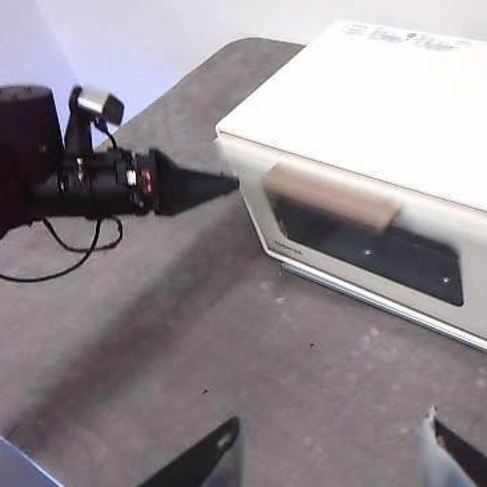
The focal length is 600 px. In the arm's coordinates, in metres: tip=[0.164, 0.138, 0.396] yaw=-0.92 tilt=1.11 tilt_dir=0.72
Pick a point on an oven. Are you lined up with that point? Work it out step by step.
Oven: at (470, 132)
Going straight down, the gripper lands: below the picture
Offset right in the picture ≈ 0.092 m
Offset up in the picture ≈ 0.370 m
Picture right, in the arm's axes = (cos(yaw), sin(yaw)) = (cos(-0.92), sin(-0.92)) = (0.606, -0.796)
Picture up, in the arm's axes = (-sin(yaw), cos(yaw)) = (0.796, 0.606)
Move = offset right * picture right + offset up * picture up = 0.092 * (0.606, -0.796) + 0.370 * (0.796, 0.606) = (0.350, 0.151) m
Target = tip + move = (0.164, 0.138) + (0.350, 0.151) = (0.514, 0.289) m
Distance to move = sqrt(0.350^2 + 0.151^2) = 0.381 m
Lined up (within 0.02 m)? 0.381 >= 0.02, so no
